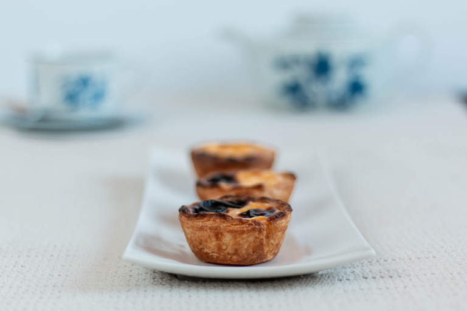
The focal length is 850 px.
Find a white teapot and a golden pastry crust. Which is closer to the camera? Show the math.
White teapot: at (322, 62), depth ≈ 88.2 cm
Golden pastry crust: at (236, 232), depth ≈ 54.6 cm
Depths: 54.6 < 88.2
Closer to the camera: golden pastry crust
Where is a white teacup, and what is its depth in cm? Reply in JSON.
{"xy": [79, 82], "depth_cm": 82.5}
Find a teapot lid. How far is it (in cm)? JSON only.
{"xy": [323, 27], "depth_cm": 89.4}
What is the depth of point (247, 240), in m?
0.55
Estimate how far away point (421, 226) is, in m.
0.62
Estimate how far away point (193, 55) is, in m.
1.04
